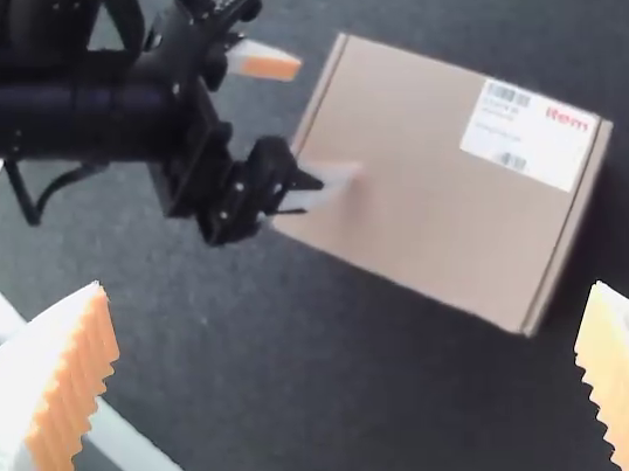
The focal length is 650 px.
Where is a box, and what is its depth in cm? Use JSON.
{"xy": [447, 196], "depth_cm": 35.3}
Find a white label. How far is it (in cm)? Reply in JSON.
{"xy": [526, 133], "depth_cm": 34.1}
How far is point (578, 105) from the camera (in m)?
0.423
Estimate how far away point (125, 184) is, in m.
0.548
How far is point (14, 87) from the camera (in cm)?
23.9
